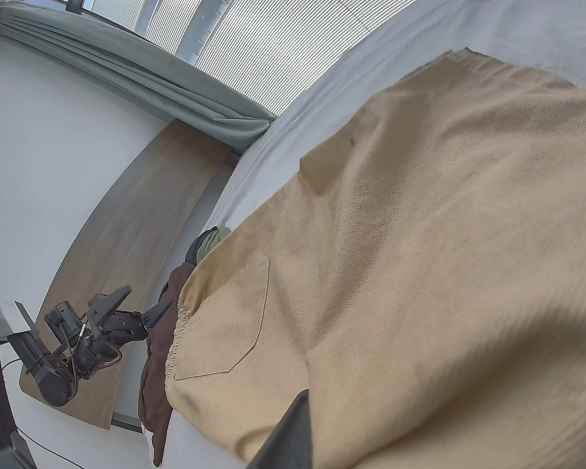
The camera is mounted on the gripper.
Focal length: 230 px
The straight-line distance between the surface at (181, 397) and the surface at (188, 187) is 109.4 centimetres.
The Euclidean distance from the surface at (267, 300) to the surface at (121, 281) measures 88.3 centimetres.
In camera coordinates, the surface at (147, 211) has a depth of 97.6 centimetres.
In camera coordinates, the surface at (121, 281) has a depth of 79.7 centimetres.
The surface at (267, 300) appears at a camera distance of 21.7 centimetres.
